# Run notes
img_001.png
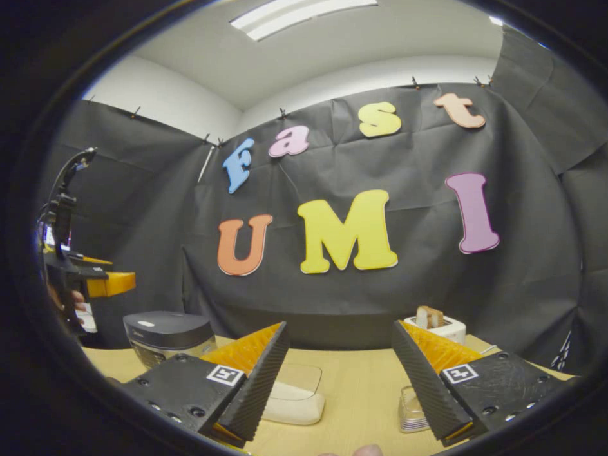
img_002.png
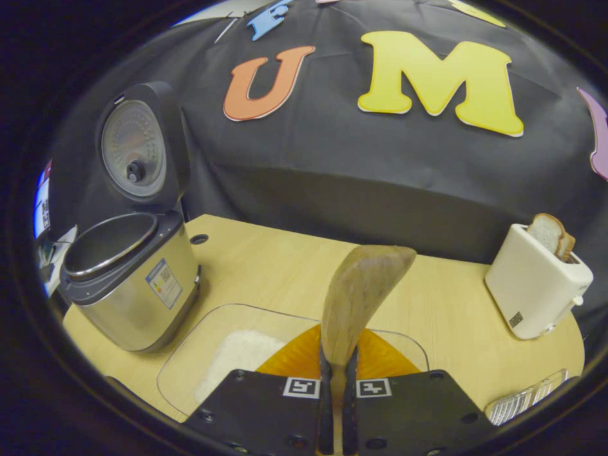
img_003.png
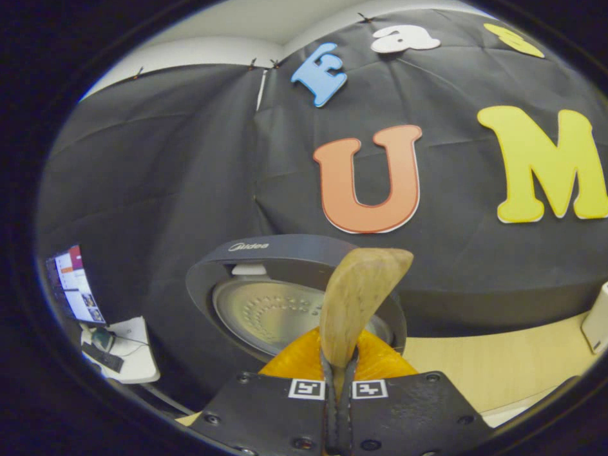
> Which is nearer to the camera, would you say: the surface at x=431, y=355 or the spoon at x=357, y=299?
spoon at x=357, y=299
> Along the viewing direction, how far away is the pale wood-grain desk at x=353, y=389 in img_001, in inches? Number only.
14.5
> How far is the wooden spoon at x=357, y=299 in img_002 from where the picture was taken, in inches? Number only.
3.3
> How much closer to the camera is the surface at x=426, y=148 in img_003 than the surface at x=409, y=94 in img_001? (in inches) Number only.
14.0
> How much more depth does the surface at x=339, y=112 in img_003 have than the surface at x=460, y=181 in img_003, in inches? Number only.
8.8
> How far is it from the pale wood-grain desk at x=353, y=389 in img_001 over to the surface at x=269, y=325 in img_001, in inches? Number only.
18.4
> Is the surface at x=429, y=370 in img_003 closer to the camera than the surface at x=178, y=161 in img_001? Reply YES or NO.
YES
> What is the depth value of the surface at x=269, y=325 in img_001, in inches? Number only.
29.9
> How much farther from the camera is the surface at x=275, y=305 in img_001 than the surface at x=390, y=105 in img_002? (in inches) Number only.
16.1
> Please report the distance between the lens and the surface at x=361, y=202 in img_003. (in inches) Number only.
22.6
